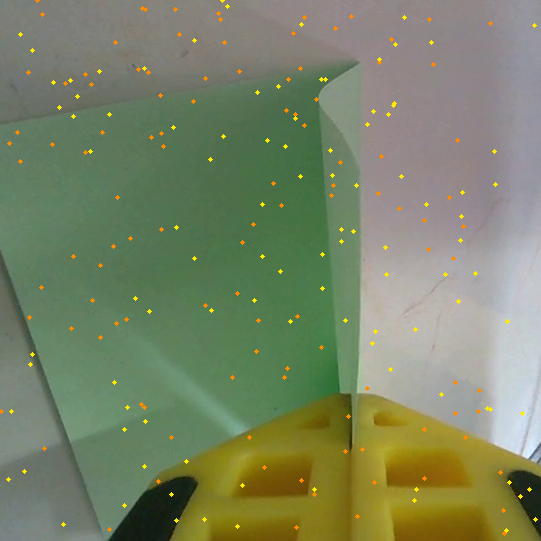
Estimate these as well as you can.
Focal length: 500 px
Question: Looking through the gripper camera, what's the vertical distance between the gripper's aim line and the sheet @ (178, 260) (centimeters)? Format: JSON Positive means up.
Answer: {"up_cm": 1.8}

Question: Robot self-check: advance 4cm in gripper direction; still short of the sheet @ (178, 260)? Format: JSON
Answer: {"result": false}

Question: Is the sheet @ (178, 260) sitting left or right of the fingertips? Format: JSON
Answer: {"result": "left"}

